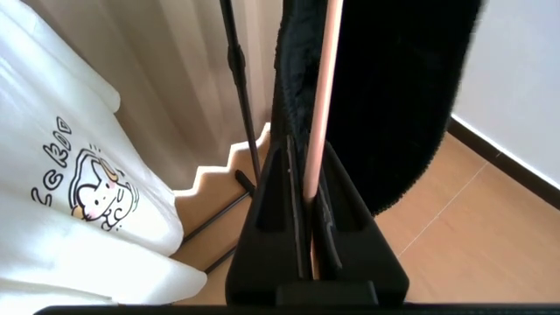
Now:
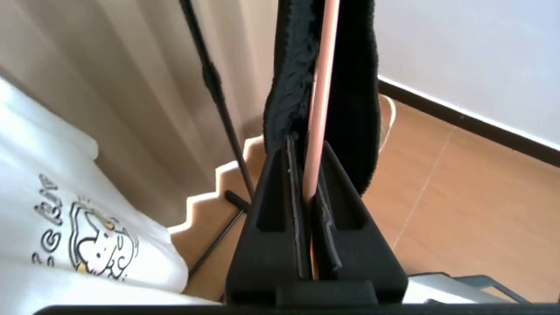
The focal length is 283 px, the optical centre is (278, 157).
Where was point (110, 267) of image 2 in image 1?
[106, 215]
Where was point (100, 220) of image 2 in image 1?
[105, 170]
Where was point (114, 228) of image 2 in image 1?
[117, 181]
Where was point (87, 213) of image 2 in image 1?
[93, 161]
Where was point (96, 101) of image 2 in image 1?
[129, 58]
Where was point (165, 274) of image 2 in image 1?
[160, 234]
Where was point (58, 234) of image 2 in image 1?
[60, 176]
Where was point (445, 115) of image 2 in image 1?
[479, 146]
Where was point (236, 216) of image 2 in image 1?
[241, 196]
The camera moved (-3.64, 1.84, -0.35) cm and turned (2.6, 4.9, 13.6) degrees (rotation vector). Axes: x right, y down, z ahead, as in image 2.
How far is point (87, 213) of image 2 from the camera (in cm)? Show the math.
Match in image 1: (93, 161)
Lens distortion: small
Without the rotation = (93, 161) rotated by (-2.6, -4.9, -13.6) degrees = (64, 224)
Parallax in x = 64 - 87 = -23 px
Pixels from centre = 64 - 278 = -214 px
Depth = (focal length × move right - pixels from centre × move ahead) / parallax = (283 × (-3.64) - (-214) × (-0.35)) / (-23) = (-1030.12 - 74.9) / (-23) = -1105.02 / (-23) = 48.0 cm
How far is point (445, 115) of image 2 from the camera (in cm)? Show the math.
Match in image 1: (479, 146)
Lens distortion: small
Without the rotation = (479, 146) rotated by (-2.6, -4.9, -13.6) degrees = (438, 117)
Parallax in x = 438 - 445 = -7 px, too small to triangulate
Depth by eye ≈ 139.0 cm
